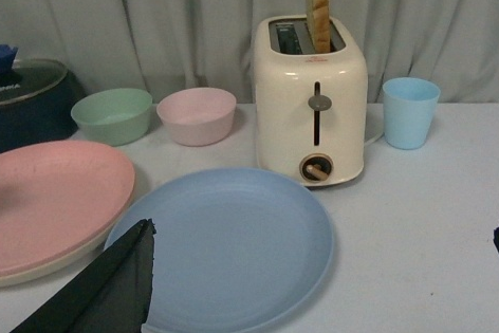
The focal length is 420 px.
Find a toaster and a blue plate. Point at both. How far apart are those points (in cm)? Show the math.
Toaster: at (310, 93), depth ≈ 44.6 cm
Blue plate: at (244, 243), depth ≈ 43.8 cm
Difference in the image plane ≈ 17.1 cm
Depth difference = 44.6 - 43.8 = 0.8 cm
Total distance = √(difference in the image plane² + depth difference²) = √(17.1² + 0.8²) = 17.1 cm
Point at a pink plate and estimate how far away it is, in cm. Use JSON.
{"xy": [33, 207], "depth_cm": 48.9}
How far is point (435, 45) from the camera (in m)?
0.638
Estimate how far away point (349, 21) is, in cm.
60.9
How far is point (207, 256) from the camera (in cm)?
42.4
